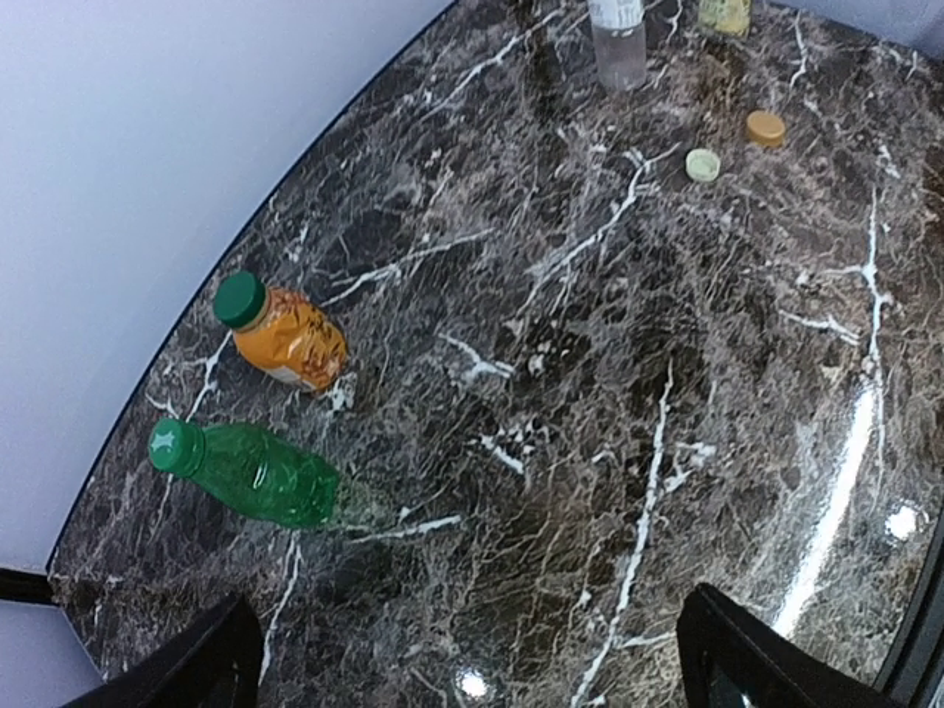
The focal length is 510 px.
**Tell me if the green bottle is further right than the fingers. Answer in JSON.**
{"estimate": false}

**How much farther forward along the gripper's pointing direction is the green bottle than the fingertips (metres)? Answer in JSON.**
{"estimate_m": 0.167}

